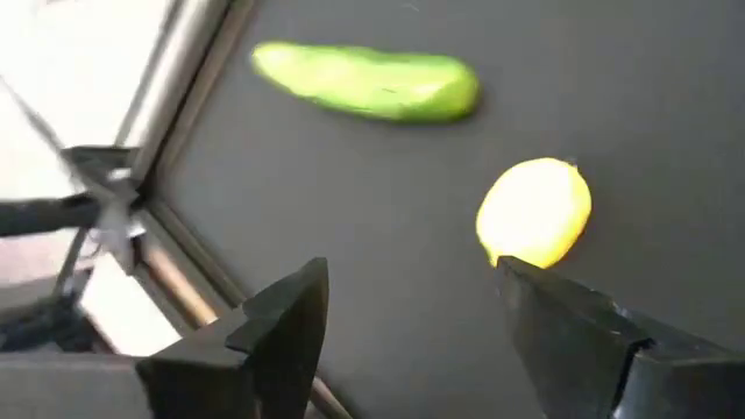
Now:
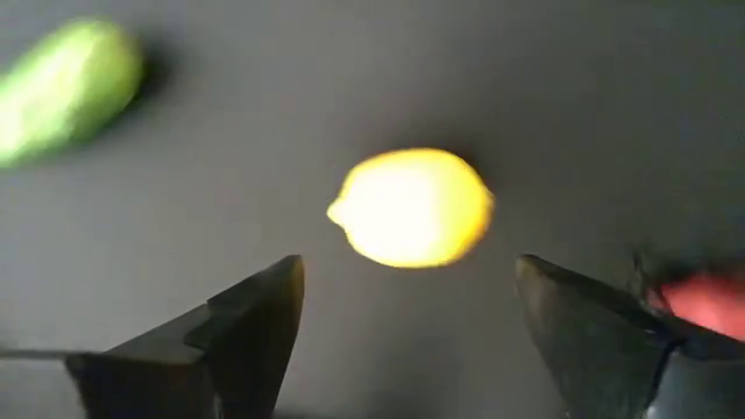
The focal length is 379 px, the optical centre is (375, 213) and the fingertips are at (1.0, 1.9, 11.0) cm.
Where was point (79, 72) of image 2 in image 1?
[437, 90]
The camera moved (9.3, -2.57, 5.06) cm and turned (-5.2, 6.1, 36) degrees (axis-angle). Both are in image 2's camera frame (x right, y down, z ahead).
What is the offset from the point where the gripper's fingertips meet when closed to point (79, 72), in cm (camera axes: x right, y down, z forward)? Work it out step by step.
Same point in image 1: (437, 90)
Lens distortion: small
Without the rotation = (437, 90) rotated by (5.2, -6.1, -36) degrees = (303, 52)
Shift in x = 303 - 79 = 224 px
Pixels from centre = 303 - 375 = -72 px
Depth = (focal length * move right - pixels from centre * move ahead) / shift = (379 * 9.3 - (-72) * 5.06) / 224 = (3524.7 - (-364.32)) / 224 = 3889.02 / 224 = 17.4 cm
Right of the camera ≈ -13.8 cm
Down from the camera ≈ -6.5 cm
From the fingertips = (right, down, depth) - fingertips = (-13.8, -6.5, 17.4) - (1.0, 1.9, 11.0) = (-14.8, -8.4, 6.4) cm
If I closed now, would that point be between the fingertips? no
